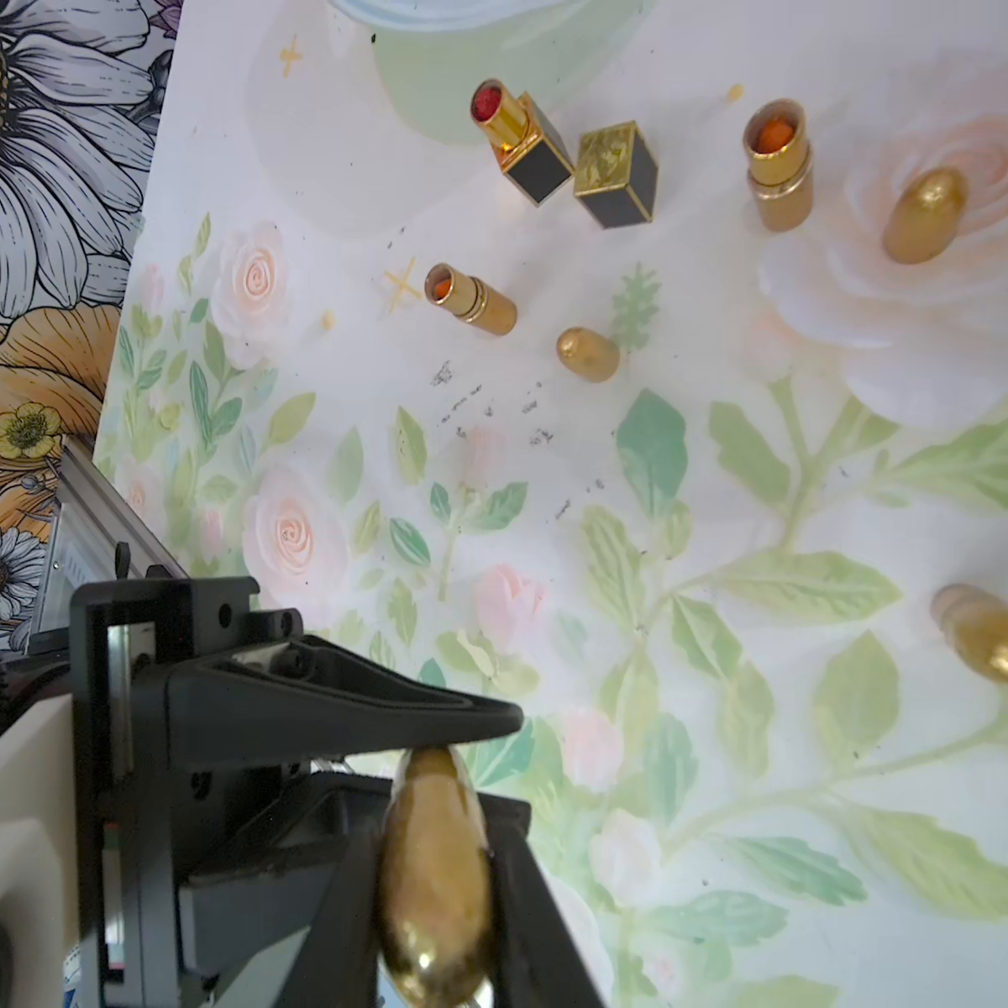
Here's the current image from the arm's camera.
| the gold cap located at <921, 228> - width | 2.0 centimetres |
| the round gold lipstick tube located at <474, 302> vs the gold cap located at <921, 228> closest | the gold cap |
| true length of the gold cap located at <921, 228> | 3.4 centimetres |
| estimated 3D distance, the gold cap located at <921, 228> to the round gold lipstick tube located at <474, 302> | 16.2 centimetres |
